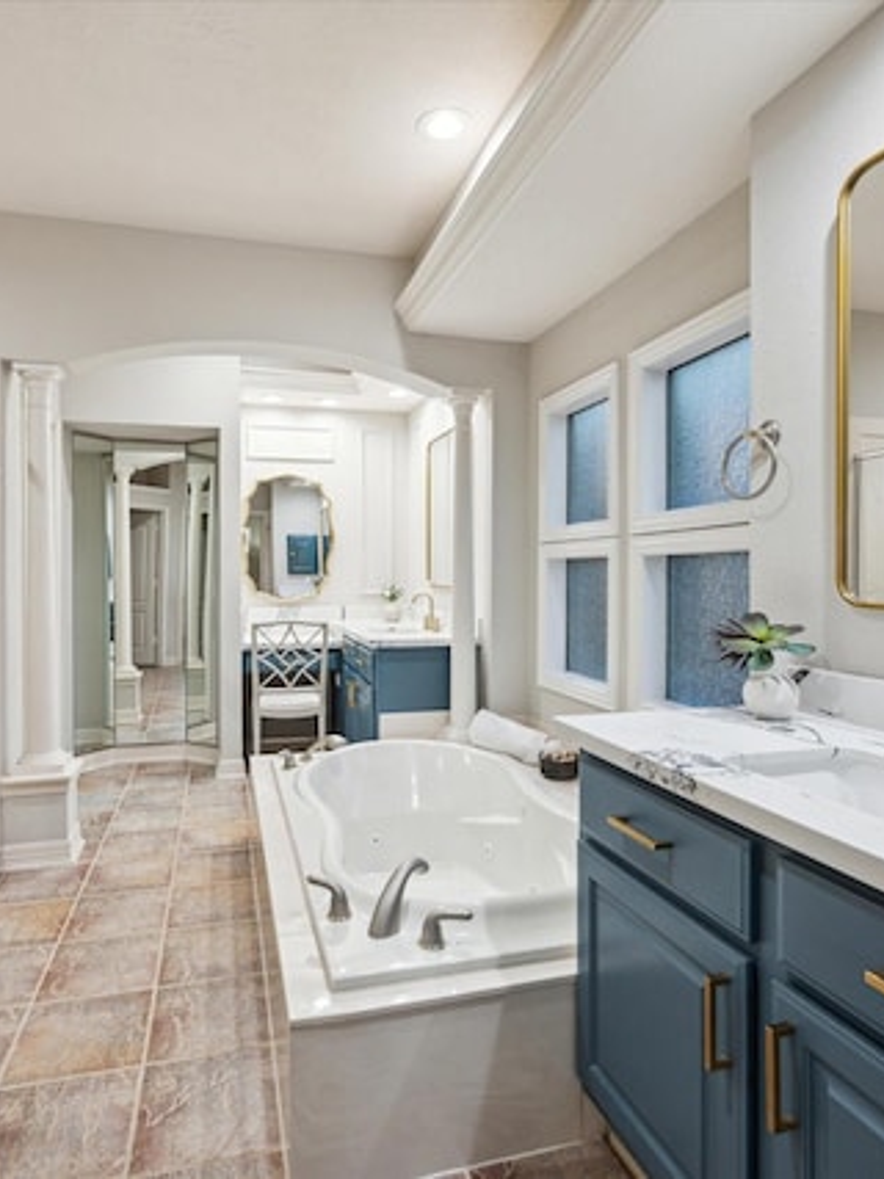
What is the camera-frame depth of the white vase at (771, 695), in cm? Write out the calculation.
Opposite edges: (742, 695), (800, 695)
Physical size across the view ≈ 12.3 cm
Size in the image = 800 − 742 = 58 px
Focal length ≈ 680 px
Distance = focal length × physical size / size in the image = 680 × 12.3 / 58 = 144.2 cm
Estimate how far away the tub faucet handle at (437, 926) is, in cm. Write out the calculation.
Opposite edges: (466, 910), (425, 950)
Physical size across the view ≈ 13.0 cm
Size in the image = √((466 − 425)² + (950 − 910)²) = 57 px
Distance = focal length × physical size / size in the image = 680 × 13.0 / 57 = 155.1 cm
